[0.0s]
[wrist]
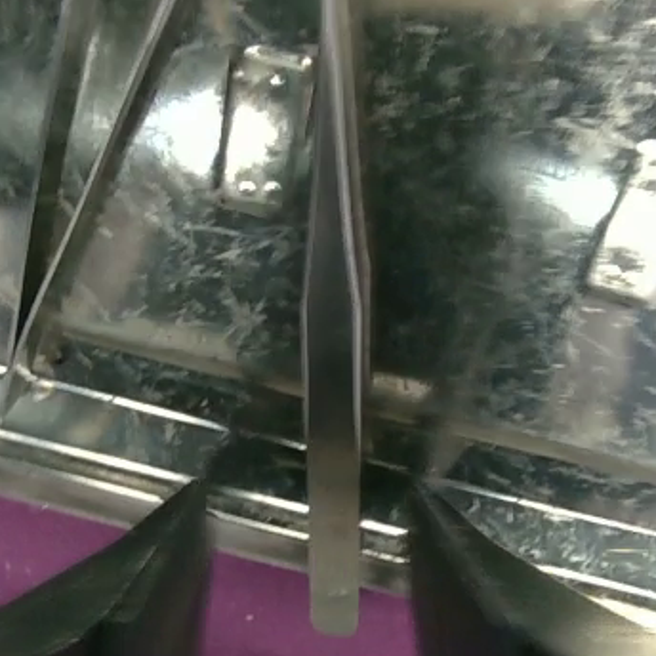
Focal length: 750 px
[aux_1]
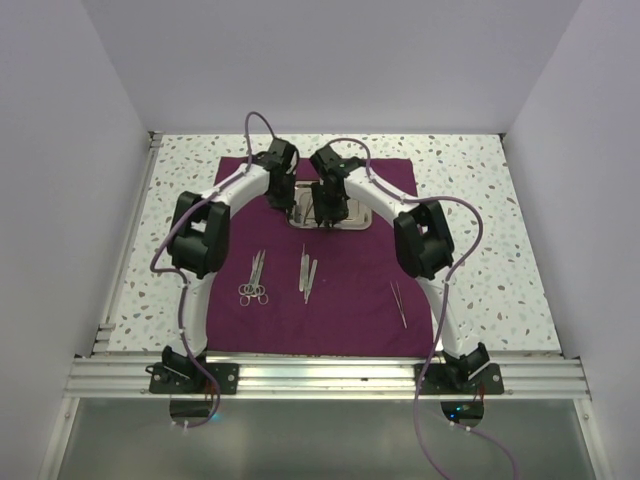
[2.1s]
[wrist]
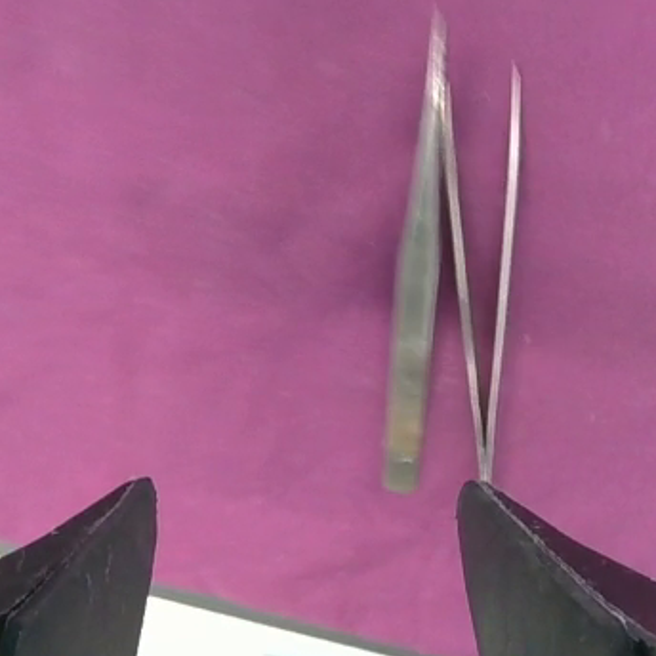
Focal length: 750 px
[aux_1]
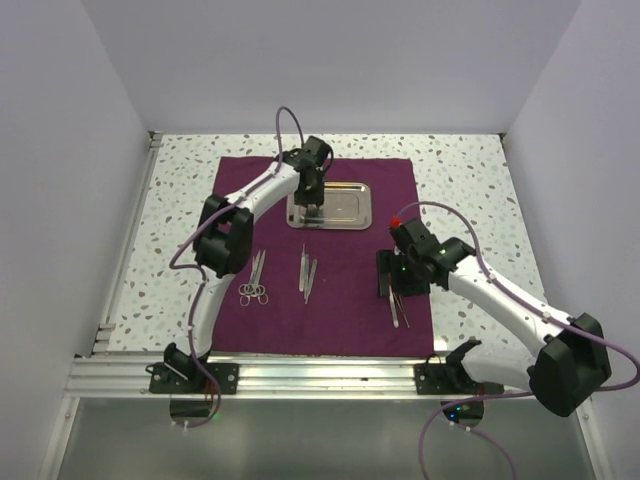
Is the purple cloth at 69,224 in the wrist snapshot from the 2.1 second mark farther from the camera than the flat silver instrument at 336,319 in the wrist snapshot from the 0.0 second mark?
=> yes
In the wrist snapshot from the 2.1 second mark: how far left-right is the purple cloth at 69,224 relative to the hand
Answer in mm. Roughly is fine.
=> 68 to the left
